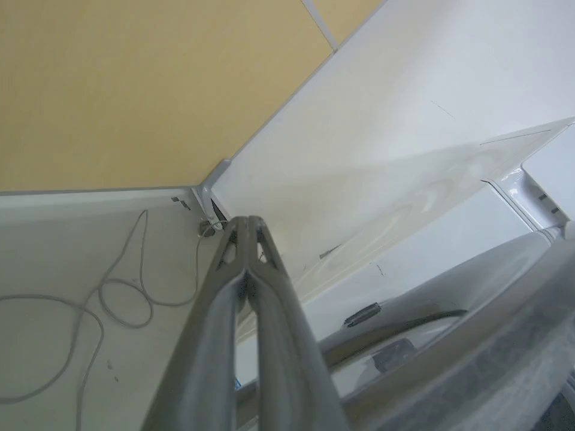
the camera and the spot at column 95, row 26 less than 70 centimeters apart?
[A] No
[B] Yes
[B]
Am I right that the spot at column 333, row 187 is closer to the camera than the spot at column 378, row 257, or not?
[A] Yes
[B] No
[B]
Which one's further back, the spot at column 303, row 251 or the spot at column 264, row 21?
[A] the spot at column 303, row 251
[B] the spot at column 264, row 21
[A]
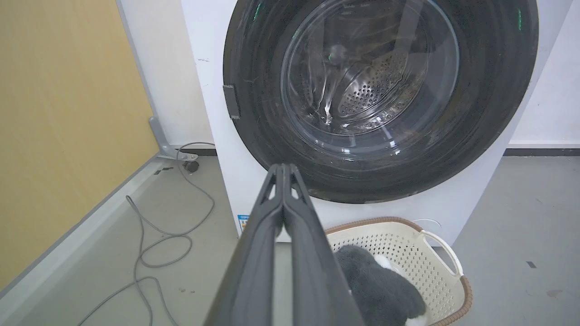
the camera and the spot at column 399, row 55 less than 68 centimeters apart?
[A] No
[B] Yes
[B]
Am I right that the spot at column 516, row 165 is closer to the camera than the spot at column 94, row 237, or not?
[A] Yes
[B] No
[B]
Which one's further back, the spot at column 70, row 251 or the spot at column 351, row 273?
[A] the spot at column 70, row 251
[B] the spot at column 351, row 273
[A]
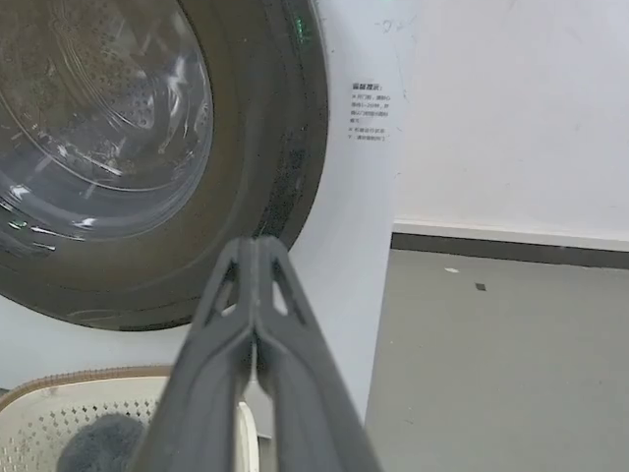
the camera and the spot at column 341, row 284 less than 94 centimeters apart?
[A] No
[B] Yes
[B]
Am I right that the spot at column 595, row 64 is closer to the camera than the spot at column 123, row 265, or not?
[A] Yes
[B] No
[B]
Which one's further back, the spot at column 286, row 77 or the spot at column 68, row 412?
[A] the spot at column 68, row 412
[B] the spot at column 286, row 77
[A]
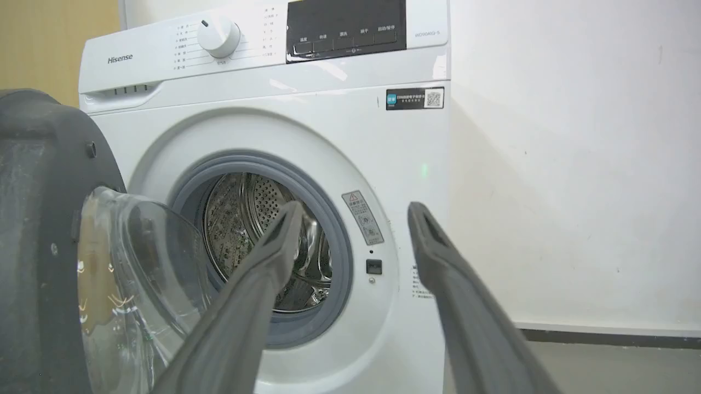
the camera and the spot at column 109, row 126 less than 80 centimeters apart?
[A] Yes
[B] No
[A]
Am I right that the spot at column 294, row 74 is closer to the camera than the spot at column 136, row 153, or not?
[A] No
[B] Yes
[B]
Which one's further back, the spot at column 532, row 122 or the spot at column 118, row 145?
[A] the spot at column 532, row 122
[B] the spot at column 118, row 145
[A]
